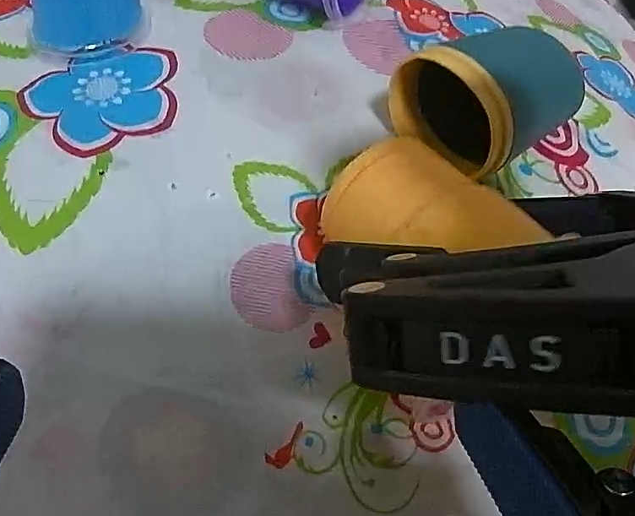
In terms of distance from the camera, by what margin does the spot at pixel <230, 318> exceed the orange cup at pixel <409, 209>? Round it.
3 centimetres farther.

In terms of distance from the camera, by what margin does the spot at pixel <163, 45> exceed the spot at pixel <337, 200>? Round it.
10 centimetres farther.

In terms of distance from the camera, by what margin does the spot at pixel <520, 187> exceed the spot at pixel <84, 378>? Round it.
9 centimetres farther.

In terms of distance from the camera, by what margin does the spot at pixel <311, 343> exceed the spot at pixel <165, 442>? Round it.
3 centimetres farther.

